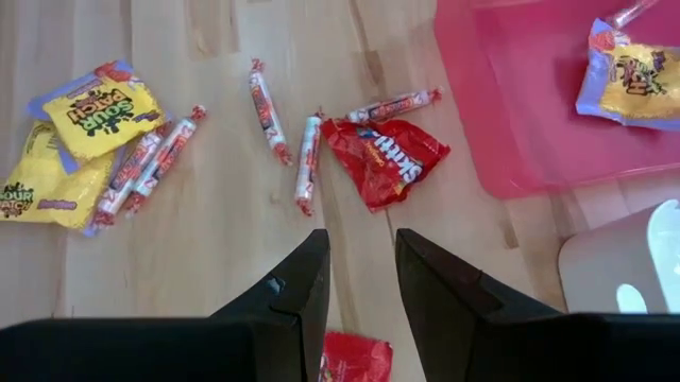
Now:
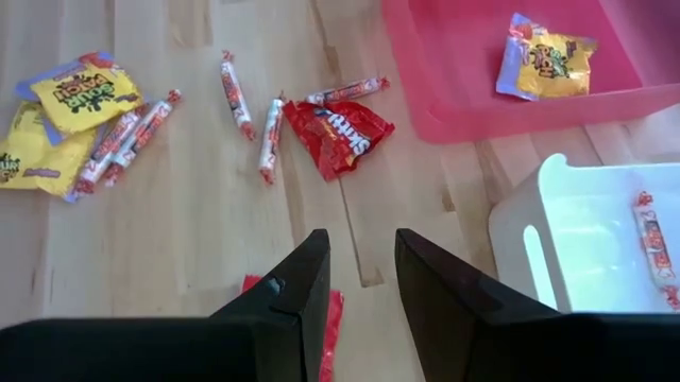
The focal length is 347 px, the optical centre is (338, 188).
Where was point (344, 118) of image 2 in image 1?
[393, 140]
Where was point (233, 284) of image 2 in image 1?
hidden
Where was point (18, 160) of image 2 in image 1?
[32, 190]
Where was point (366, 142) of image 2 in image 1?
[417, 168]
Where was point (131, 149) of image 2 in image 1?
[153, 175]
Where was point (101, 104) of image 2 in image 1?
[119, 125]
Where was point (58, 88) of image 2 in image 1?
[73, 107]
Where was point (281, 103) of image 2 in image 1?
[318, 121]
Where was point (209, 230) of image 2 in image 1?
[241, 269]
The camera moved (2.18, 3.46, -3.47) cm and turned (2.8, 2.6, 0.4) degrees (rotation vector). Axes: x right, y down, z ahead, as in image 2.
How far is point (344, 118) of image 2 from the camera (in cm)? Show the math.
Match in image 1: (393, 140)
Lens distortion: small
With the camera's turn undone = (393, 140) rotated by (-2.8, -2.6, -0.4) degrees = (376, 157)
Shift in y = 157 − 118 = 39 px
Pixels from centre = 157 − 188 = -31 px
Depth = (focal length × move down − pixels from centre × move ahead) ÷ shift = (347 × 3.46 − (-31) × (-3.47)) ÷ 39 = (1200.62 − 107.57) ÷ 39 = 1093.05 ÷ 39 = 28.0 cm
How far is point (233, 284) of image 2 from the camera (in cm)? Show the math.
Match in image 1: hidden, so can't triangulate
Depth ≈ 25.1 cm
